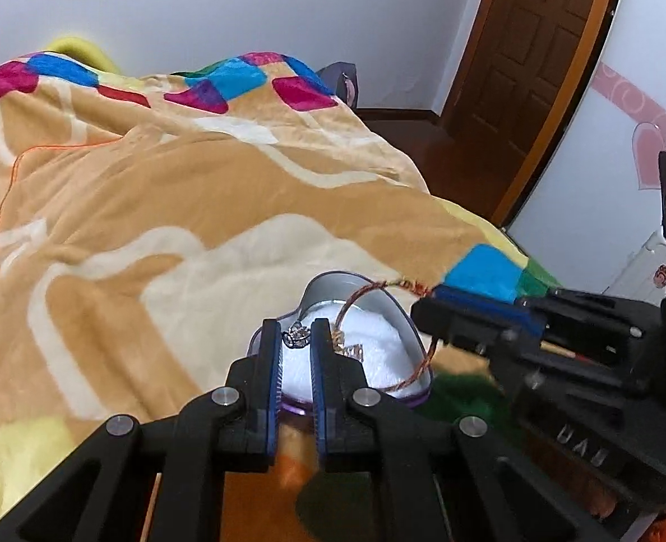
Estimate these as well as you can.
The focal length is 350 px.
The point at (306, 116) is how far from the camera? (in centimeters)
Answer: Close to 60.1cm.
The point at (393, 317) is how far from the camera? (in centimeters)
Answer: Close to 21.2cm.
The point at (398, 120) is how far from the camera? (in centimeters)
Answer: Close to 201.1cm.
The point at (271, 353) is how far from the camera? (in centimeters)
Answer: Close to 10.1cm.
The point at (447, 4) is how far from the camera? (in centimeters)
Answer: Close to 146.8cm.
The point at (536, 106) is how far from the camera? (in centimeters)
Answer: Close to 144.5cm.
